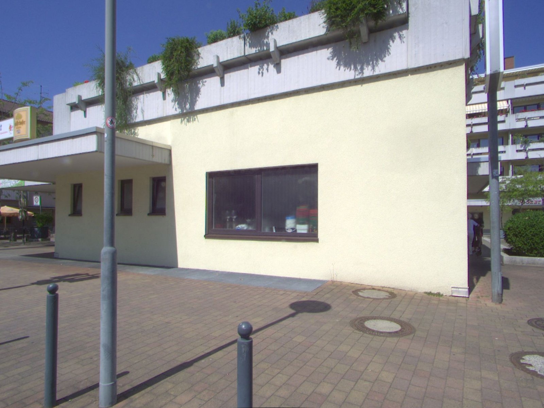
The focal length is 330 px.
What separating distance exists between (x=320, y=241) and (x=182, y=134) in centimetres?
454

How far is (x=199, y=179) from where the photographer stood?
8.37 metres

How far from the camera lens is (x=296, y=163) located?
7.14 metres

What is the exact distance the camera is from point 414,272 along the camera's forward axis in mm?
5960

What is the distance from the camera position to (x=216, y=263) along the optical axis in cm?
803

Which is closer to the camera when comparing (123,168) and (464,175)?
(464,175)

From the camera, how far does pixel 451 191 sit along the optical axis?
5.74m

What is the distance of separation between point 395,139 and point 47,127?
20125 millimetres

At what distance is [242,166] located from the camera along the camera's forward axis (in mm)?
7799

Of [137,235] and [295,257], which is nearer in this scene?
[295,257]

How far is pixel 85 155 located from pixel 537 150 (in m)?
36.8

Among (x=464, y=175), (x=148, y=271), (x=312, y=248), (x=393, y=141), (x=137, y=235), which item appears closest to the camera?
(x=464, y=175)

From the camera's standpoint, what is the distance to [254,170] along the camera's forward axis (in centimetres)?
768

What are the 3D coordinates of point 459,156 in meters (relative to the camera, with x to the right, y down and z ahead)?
(3.20, -0.77, 5.70)

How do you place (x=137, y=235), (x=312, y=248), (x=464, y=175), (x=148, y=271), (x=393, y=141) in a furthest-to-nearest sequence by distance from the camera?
(x=137, y=235) → (x=148, y=271) → (x=312, y=248) → (x=393, y=141) → (x=464, y=175)

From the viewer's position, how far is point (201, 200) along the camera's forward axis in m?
8.33

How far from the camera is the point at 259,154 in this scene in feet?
24.9

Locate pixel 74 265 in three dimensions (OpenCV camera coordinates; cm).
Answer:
(-540, 161, 914)

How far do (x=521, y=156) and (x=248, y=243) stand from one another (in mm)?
32159

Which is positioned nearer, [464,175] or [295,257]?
[464,175]

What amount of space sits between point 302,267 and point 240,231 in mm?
1754

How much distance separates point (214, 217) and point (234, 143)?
1804 mm

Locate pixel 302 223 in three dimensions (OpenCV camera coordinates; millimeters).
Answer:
(664, 398, 7208)
